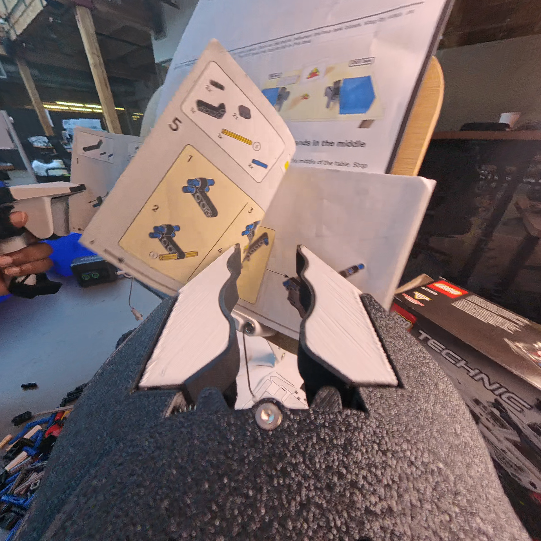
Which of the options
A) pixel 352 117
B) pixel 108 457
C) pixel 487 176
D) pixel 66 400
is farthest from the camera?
pixel 487 176

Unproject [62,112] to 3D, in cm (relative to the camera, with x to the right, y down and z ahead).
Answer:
(-442.4, -335.6, 483.2)

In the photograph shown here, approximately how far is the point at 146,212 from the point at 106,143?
212mm

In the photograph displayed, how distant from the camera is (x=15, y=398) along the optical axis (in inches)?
11.84

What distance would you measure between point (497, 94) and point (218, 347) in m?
3.70

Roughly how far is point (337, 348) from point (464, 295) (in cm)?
27.7

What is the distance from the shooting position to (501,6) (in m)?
2.21

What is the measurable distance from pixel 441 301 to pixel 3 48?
788.5 centimetres

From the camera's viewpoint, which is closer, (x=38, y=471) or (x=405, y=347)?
(x=405, y=347)

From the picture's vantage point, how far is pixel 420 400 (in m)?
0.06

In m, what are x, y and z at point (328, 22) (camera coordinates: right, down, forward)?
(0.045, -0.191, 0.175)

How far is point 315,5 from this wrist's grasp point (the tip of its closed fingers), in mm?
207

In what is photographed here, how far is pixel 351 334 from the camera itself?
77mm

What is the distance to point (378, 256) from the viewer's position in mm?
145

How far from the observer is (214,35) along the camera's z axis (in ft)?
0.81

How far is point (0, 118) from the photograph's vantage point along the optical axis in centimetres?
167.1

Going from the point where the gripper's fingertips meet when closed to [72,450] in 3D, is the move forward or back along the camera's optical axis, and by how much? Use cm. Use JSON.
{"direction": "back", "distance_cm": 10.3}

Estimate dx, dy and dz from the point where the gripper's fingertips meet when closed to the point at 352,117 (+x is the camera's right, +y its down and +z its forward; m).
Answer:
(0.057, -0.092, 0.005)

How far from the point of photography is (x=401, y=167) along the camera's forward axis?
14.5 centimetres

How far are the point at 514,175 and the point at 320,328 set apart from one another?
5.530ft

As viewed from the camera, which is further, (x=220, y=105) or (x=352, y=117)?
(x=352, y=117)

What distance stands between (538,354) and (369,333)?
0.22 m

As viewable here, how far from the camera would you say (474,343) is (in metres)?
0.20

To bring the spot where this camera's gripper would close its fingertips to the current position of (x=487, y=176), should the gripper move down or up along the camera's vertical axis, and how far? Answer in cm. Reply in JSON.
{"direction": "up", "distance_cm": 49.7}

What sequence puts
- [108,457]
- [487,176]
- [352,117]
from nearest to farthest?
[108,457] → [352,117] → [487,176]

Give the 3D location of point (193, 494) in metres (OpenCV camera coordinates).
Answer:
(-0.014, 0.040, 0.041)

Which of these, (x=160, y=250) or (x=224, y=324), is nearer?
(x=224, y=324)
